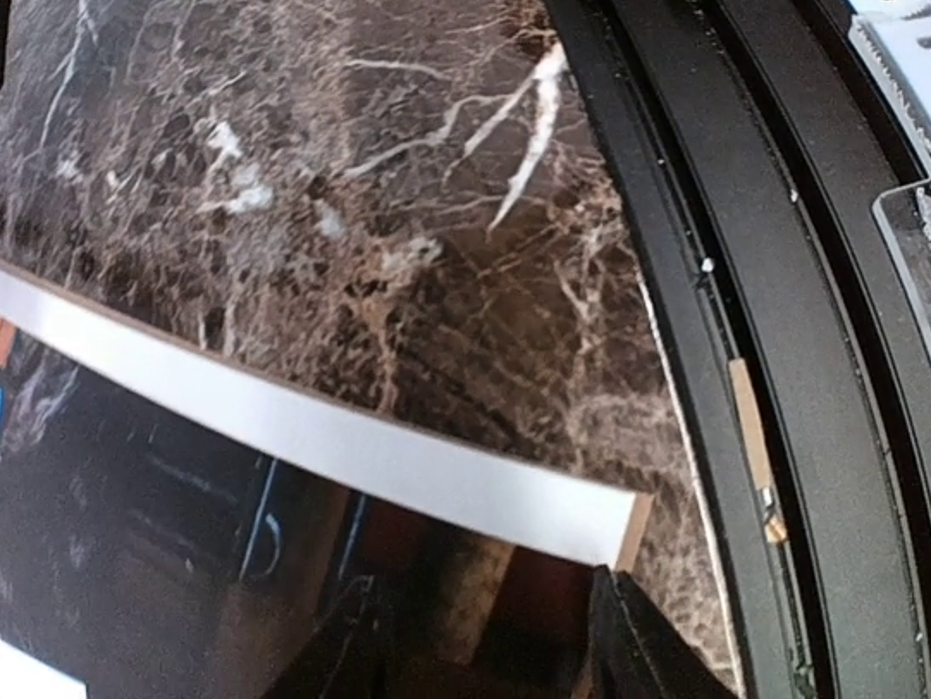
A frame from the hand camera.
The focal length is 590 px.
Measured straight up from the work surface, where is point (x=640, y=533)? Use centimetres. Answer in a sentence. It's 0.0 cm up.
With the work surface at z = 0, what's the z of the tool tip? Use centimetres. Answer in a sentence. The tips are 2.3 cm up.
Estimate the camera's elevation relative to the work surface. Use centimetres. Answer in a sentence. The camera is at 12.6 cm.
